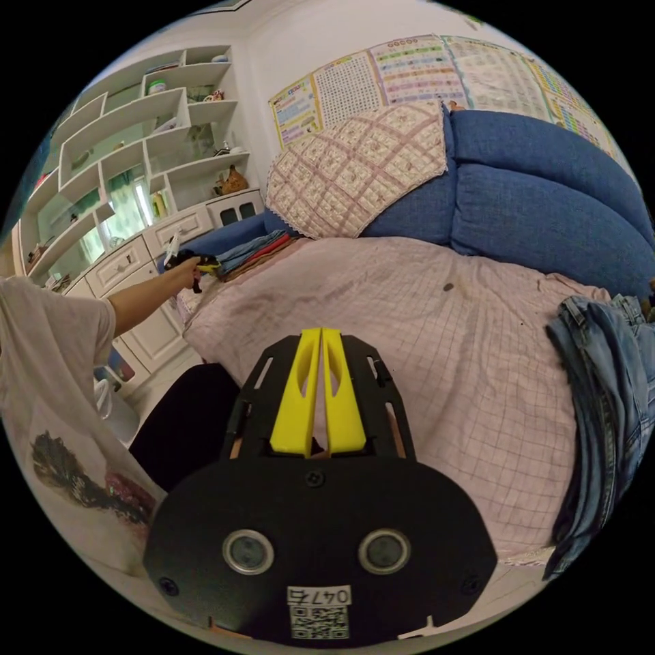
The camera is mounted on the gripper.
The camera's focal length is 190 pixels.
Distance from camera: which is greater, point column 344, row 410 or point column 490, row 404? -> Point column 490, row 404
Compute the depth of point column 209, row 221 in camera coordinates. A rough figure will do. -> 1230mm
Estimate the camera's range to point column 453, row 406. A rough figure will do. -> 225mm
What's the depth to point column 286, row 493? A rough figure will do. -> 41mm
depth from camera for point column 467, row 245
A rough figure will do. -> 552mm
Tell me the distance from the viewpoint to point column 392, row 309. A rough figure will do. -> 408mm
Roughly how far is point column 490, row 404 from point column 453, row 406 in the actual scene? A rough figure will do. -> 63mm
